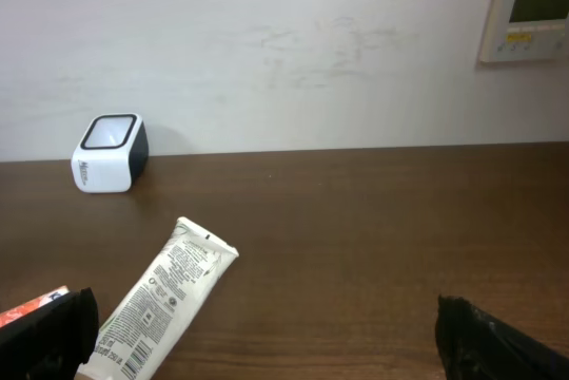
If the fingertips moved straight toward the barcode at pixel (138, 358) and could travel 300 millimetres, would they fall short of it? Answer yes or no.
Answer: no
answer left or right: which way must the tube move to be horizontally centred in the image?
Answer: right
